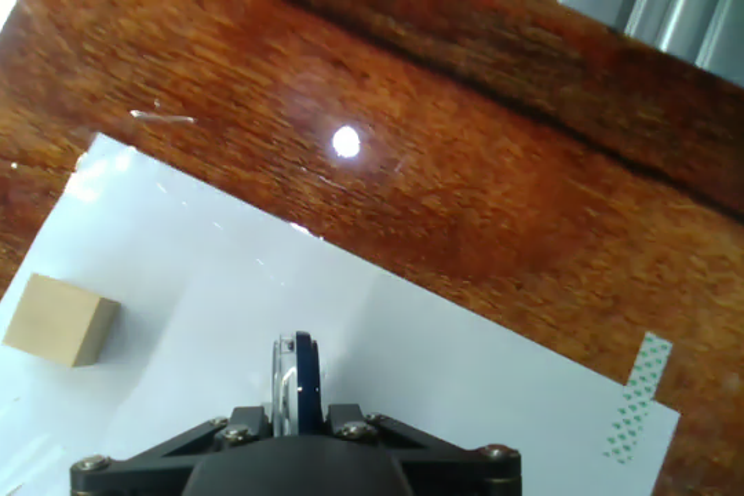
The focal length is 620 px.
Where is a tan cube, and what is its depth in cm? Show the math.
Pixel: (62, 318)
Edge pixels: (18, 307), (104, 338)
Size in the image = sqrt((104 - 18)^2 + (338 - 307)^2) = 91 px
Physical size ≈ 3.6 cm
Distance = focal length * physical size / size in the image = 620 * 3.6 / 91 = 24.5 cm
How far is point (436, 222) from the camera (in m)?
0.294
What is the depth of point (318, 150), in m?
0.298
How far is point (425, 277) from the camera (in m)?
0.289
